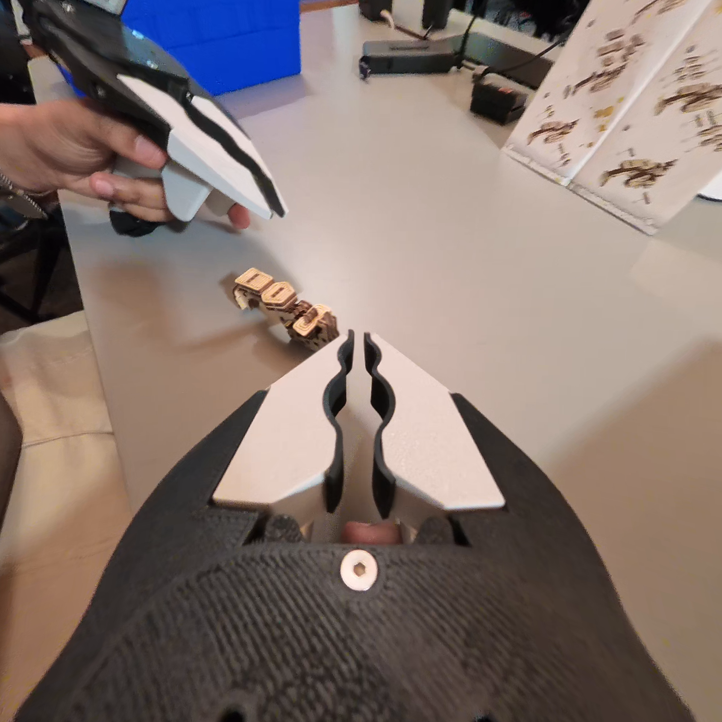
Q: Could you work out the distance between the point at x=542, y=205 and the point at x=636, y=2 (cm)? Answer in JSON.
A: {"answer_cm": 15.6}
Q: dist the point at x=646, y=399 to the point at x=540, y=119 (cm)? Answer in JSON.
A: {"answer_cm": 29.3}
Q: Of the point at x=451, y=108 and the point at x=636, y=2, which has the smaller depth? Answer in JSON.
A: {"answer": "point at x=636, y=2"}
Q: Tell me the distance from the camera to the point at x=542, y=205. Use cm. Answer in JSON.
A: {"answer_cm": 28.4}
